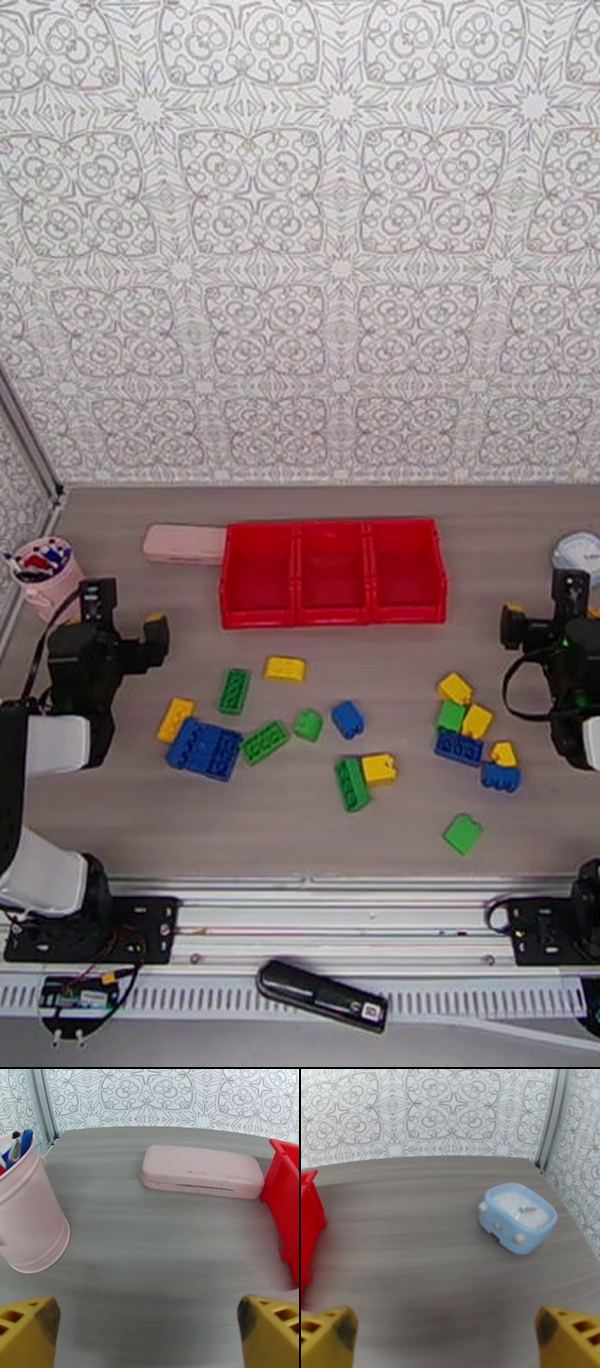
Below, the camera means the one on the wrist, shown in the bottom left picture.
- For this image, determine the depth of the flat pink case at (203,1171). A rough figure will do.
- 240 mm
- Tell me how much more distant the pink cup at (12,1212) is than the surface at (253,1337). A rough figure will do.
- 55 mm
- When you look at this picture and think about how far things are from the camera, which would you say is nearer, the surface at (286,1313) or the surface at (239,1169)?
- the surface at (286,1313)
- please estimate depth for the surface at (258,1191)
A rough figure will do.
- 236 mm
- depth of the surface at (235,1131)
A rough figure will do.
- 401 mm
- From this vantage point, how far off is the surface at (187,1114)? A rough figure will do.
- 386 mm
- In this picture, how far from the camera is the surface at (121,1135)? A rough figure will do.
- 365 mm
